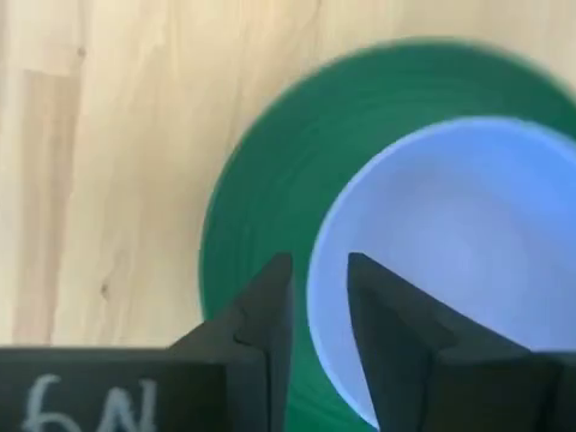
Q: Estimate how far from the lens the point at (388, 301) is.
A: About 0.078m.
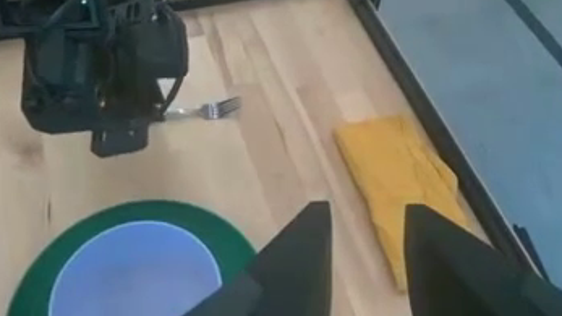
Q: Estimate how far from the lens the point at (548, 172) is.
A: About 1.729m.
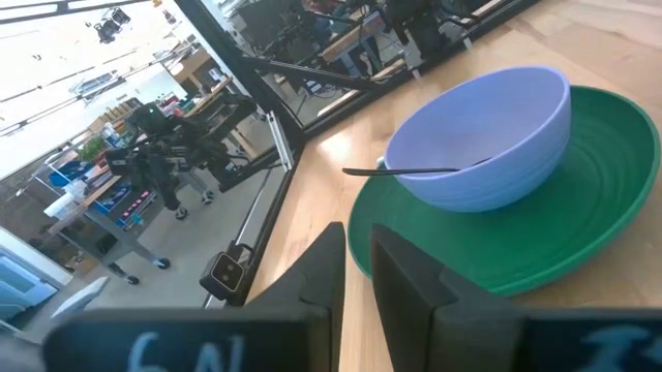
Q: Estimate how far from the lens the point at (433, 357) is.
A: About 0.062m.
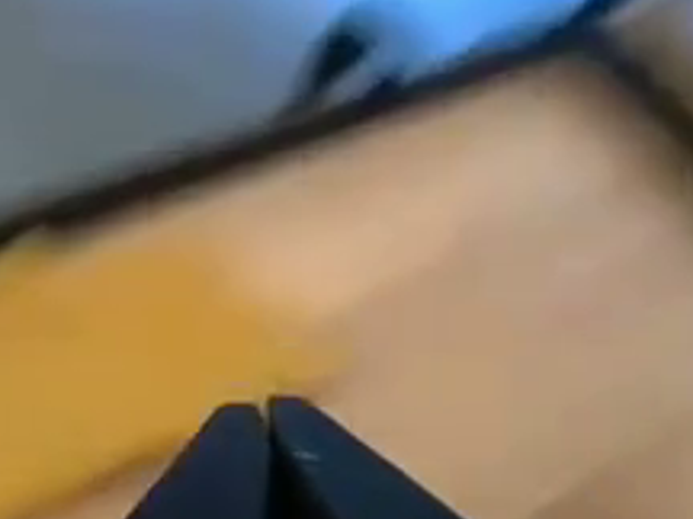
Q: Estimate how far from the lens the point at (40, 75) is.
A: About 1.815m.
